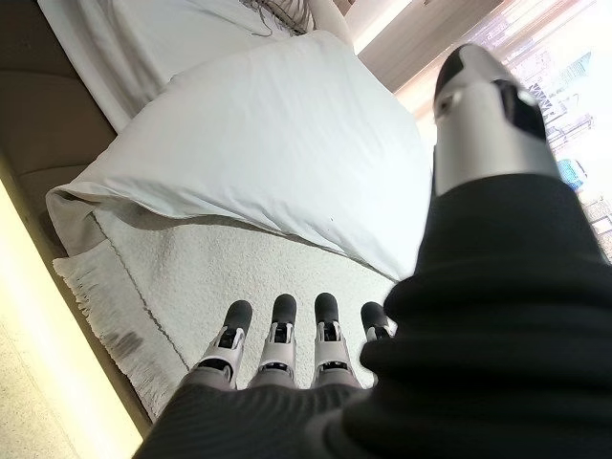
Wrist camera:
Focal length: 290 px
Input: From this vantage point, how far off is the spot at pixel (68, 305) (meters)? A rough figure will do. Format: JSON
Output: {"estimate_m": 0.40}
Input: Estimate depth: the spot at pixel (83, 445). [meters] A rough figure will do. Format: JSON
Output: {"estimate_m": 0.45}
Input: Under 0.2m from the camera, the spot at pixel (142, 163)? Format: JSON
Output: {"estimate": false}
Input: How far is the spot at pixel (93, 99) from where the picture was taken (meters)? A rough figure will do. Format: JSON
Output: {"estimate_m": 0.54}
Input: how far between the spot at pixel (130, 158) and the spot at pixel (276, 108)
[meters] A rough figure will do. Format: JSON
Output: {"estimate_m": 0.26}
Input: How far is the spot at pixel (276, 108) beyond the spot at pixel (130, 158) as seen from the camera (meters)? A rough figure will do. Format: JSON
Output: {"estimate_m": 0.15}
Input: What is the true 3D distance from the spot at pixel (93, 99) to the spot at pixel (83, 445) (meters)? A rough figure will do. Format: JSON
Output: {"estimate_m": 0.58}
